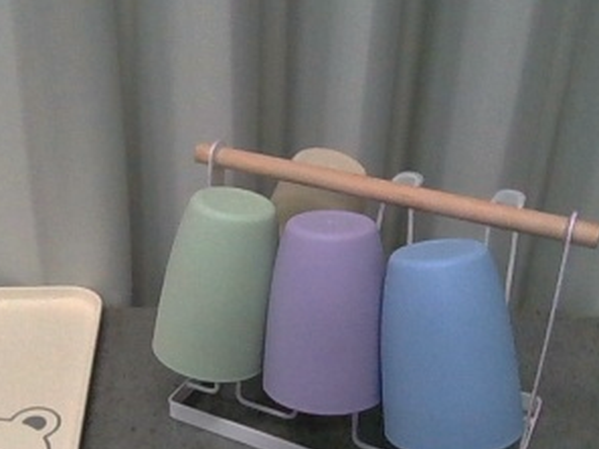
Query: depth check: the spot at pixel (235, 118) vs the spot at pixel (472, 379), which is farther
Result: spot at pixel (235, 118)
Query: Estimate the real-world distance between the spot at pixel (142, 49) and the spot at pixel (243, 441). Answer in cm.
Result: 32.0
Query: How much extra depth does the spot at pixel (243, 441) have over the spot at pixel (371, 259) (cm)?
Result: 7.3
